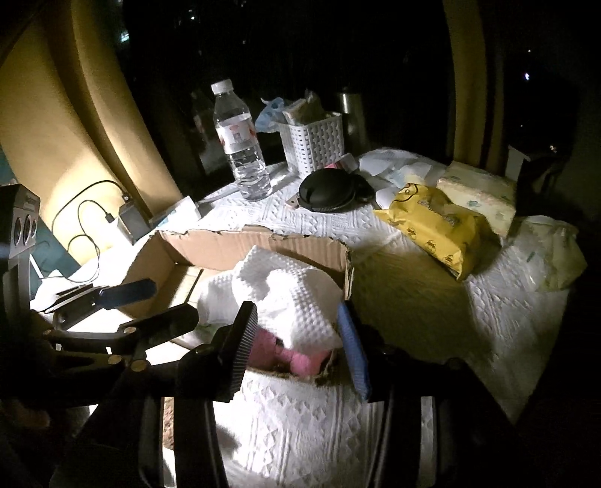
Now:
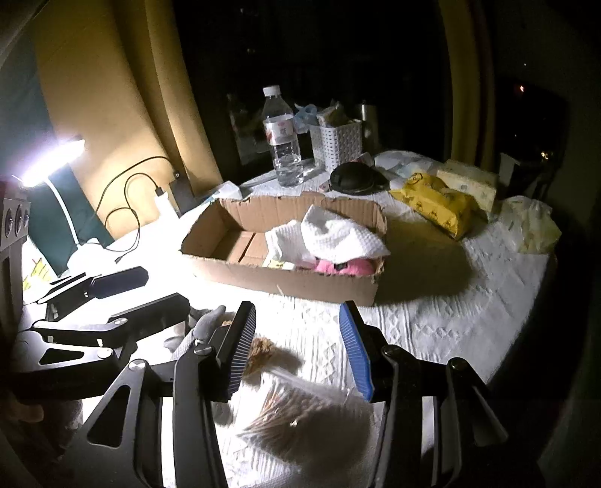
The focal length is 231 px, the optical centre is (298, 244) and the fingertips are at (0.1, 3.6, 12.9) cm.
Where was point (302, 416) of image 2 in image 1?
out of view
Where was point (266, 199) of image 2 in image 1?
[206, 234]
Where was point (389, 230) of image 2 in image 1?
[368, 270]
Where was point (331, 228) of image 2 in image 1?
[270, 288]
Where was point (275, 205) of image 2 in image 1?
[216, 240]
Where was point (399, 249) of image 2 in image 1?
[378, 300]
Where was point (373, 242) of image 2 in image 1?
[317, 324]
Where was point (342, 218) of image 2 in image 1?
[292, 266]
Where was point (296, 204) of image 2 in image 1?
[239, 241]
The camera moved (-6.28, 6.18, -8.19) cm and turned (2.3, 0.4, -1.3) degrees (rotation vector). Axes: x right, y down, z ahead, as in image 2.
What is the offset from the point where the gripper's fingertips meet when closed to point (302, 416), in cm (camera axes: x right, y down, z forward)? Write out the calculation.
Same point in image 1: out of view, so can't triangulate
Depth by eye ≈ 16.2 cm
Right of the camera ≈ 0.3 cm
Down from the camera ≈ 15.1 cm
From the fingertips = (right, down, depth) − fingertips = (0.3, 15.1, 16.2) − (0.1, 3.6, 12.9) = (0.2, 11.5, 3.3) cm
Is that point where the fingertips would close? no
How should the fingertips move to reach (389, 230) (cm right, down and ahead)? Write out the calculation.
Same point in image 1: (368, 270)
Lens distortion: small
Without the rotation = (368, 270) rotated by (-2.3, -0.4, 1.3) degrees = (366, 281)
Disparity in y = 281 − 230 = 51 px
Pixels from centre = 281 − 244 = 37 px
Depth = (focal length × move down − pixels from centre × move ahead) ÷ disparity = (231 × 6.18 − 37 × (-8.19)) ÷ 51 = (1427.58 − (-303.03)) ÷ 51 = 1730.61 ÷ 51 = 33.9 cm
Right of the camera ≈ 14.2 cm
Down from the camera ≈ -2.2 cm
From the fingertips = (right, down, depth) − fingertips = (14.2, -2.2, 33.9) − (0.1, 3.6, 12.9) = (14.1, -5.8, 21.0) cm
Is that point where the fingertips would close? no
